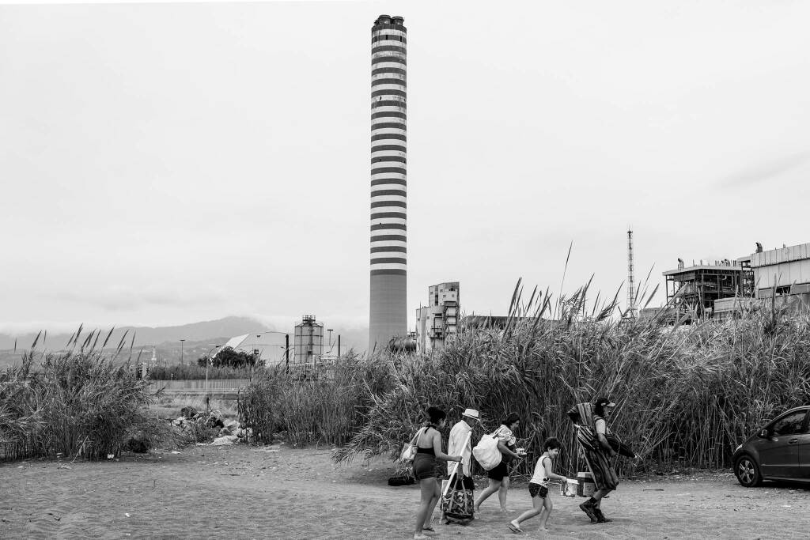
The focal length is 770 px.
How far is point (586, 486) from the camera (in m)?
9.789
